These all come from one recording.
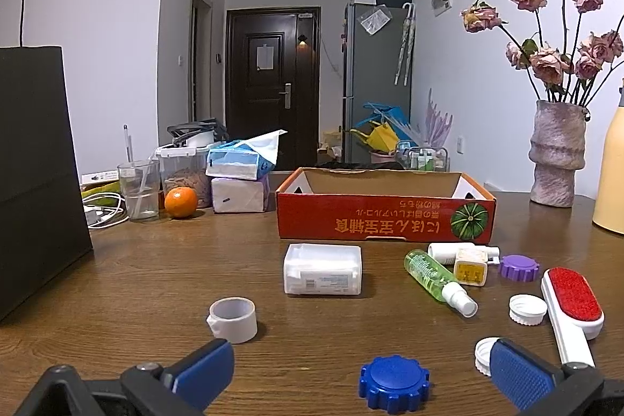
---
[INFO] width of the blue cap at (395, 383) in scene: 5 cm
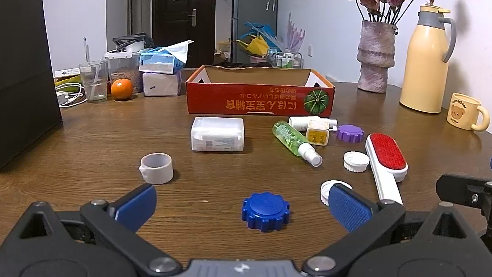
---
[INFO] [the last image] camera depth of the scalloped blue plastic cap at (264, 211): 27 cm
